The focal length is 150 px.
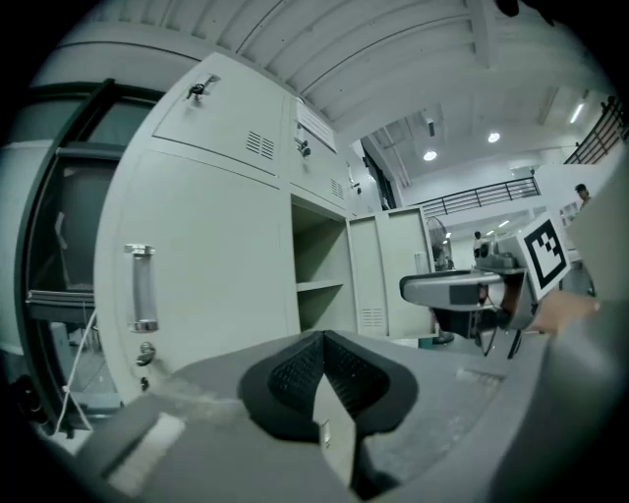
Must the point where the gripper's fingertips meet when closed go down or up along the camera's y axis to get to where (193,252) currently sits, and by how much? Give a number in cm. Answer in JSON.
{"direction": "up", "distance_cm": 5.9}

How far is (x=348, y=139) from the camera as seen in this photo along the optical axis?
1.41 meters

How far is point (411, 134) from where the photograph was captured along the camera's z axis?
10.740 feet

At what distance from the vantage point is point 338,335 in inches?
3.96

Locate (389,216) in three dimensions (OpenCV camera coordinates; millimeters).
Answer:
(230, -135, 458)

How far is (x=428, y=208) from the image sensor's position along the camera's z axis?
15.362 ft

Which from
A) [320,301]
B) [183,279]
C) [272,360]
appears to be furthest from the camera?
[320,301]

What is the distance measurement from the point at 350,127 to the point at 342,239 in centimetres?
152.3

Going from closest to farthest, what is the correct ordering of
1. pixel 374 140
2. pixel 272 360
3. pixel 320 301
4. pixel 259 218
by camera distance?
1. pixel 272 360
2. pixel 259 218
3. pixel 320 301
4. pixel 374 140

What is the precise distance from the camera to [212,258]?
186 millimetres

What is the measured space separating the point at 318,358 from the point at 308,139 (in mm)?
561

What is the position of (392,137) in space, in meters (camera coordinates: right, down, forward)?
(2.221, -3.700, 3.557)

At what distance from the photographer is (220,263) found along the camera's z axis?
194mm

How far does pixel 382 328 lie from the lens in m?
0.44

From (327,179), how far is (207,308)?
1.530 feet

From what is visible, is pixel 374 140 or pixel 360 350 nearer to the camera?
pixel 360 350

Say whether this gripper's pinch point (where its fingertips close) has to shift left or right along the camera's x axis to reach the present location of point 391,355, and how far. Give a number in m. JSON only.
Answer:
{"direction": "right", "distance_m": 0.028}

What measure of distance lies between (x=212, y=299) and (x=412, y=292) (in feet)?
0.81

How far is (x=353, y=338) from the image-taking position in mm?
96

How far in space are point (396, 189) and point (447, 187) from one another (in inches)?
76.80

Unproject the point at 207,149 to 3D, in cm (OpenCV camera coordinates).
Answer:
(-19.4, -18.6, 18.6)

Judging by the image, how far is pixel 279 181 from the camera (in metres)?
0.30

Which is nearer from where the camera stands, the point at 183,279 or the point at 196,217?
the point at 183,279

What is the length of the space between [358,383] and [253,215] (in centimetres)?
26.8

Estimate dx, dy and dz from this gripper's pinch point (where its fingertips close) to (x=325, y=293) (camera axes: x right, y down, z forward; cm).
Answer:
(1.4, 9.0, 46.7)

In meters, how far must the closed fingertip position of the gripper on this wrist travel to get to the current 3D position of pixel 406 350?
0.06

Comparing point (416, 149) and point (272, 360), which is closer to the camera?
point (272, 360)
